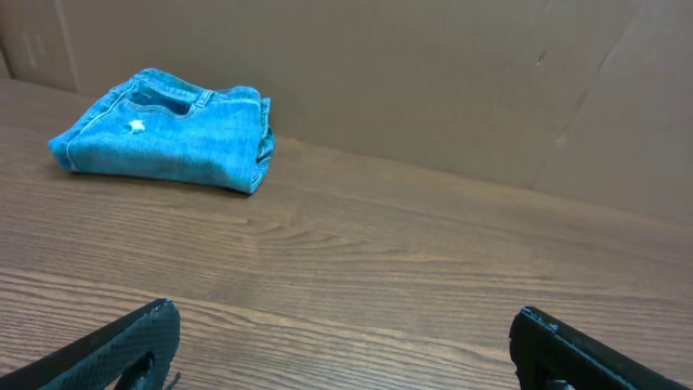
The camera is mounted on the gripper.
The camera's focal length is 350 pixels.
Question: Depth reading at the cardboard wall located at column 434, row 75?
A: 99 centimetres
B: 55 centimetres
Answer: B

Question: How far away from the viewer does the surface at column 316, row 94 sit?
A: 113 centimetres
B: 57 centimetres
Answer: B

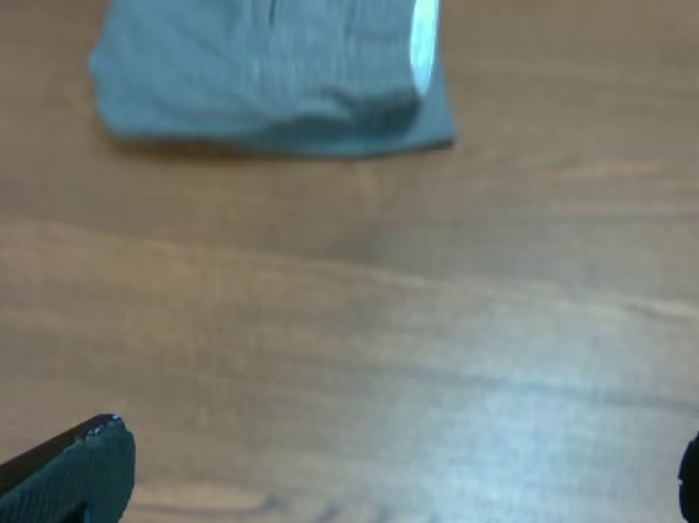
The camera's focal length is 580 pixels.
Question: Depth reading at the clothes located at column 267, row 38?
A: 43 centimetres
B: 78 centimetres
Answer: A

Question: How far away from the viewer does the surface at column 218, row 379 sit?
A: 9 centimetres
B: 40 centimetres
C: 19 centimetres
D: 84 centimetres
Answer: B

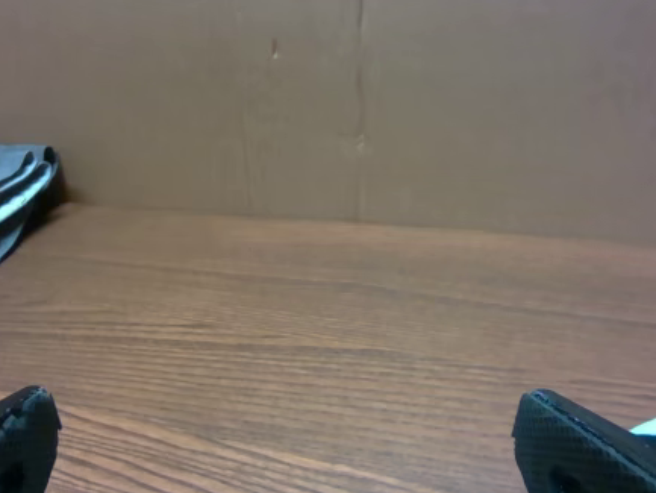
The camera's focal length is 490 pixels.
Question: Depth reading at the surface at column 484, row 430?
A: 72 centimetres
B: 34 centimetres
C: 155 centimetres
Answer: B

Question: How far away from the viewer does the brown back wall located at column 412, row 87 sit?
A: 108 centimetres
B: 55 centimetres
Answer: B

